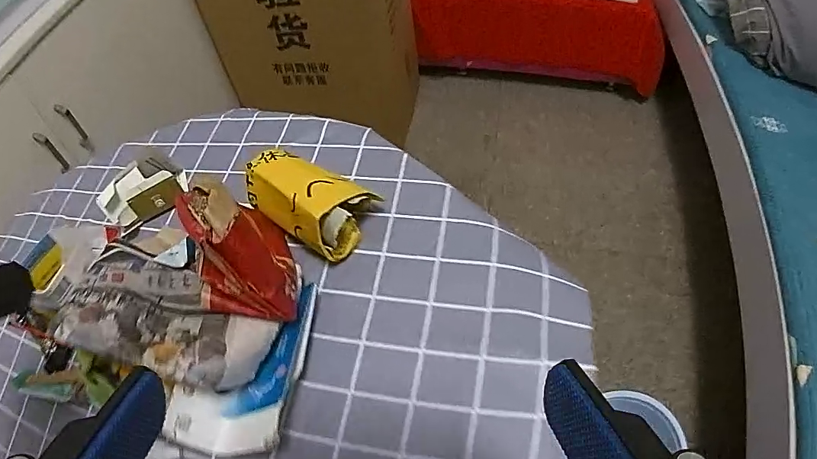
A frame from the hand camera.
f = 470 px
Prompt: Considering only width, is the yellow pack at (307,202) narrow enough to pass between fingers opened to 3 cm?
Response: No.

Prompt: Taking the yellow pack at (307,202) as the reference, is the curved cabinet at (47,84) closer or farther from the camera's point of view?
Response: farther

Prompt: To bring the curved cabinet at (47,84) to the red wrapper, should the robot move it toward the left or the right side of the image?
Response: right

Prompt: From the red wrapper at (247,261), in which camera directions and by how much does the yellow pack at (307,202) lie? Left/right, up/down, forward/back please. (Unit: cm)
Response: 2.7 right, 3.5 up, 5.2 forward

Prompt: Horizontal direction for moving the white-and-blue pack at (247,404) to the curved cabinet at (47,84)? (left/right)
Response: left

